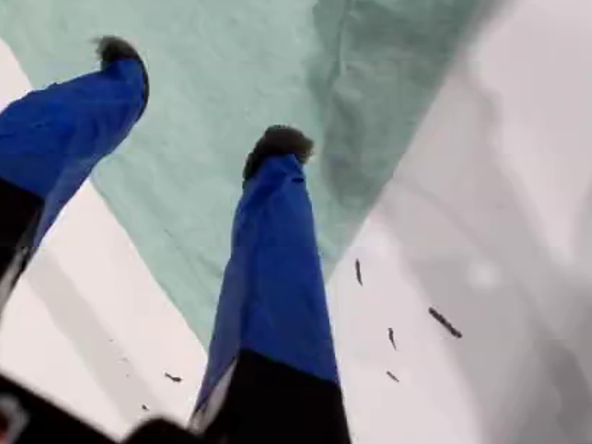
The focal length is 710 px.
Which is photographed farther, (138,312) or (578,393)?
(138,312)

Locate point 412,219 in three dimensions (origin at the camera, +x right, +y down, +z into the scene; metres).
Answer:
(0.045, -0.001, 0.277)

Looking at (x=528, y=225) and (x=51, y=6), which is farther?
(x=51, y=6)

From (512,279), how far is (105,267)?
21.9cm

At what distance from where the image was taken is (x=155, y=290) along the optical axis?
1.211 feet

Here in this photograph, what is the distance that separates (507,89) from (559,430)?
12.6 centimetres

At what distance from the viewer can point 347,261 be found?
302 millimetres

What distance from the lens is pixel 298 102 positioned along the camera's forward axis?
0.29 meters

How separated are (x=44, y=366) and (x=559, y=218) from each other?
31.8cm

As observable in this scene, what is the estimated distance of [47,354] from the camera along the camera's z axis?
0.43 metres

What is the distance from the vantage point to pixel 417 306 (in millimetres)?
287

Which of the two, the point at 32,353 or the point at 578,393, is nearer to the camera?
the point at 578,393

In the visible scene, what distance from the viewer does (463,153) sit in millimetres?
258

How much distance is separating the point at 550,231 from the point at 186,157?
167 millimetres

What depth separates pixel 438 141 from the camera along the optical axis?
26.2 centimetres

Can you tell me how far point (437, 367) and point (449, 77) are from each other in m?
0.12

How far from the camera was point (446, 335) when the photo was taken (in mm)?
284

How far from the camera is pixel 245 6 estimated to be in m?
0.29

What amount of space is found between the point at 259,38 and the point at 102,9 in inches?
3.71

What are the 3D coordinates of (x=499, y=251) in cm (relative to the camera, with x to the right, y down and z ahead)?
(7.3, 1.1, 26.2)

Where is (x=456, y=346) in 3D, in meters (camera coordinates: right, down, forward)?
(0.062, 0.048, 0.282)
